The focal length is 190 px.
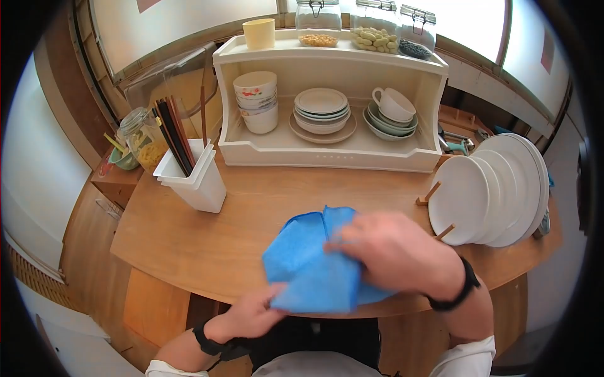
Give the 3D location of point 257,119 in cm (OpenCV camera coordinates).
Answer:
(-10.6, -18.3, 49.5)

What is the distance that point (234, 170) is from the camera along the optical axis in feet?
1.596

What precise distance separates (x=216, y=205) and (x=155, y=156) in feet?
0.892

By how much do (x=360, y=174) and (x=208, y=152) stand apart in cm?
34.7

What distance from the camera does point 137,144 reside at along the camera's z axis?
1.763 feet

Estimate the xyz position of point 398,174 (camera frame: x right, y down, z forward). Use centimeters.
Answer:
(26.3, -3.2, 45.4)

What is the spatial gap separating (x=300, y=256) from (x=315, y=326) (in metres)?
0.421

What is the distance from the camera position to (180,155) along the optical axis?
33.3cm

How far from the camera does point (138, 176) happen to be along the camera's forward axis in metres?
0.676

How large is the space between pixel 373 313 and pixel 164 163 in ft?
1.606

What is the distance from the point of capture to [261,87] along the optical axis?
41.7cm

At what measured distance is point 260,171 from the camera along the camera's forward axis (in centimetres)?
48.0

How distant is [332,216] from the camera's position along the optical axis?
0.384 m

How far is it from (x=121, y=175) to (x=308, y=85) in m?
0.956

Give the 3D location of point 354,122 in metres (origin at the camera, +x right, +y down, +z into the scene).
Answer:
(0.166, -0.184, 0.517)

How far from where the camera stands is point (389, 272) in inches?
5.97

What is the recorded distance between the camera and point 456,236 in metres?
0.269
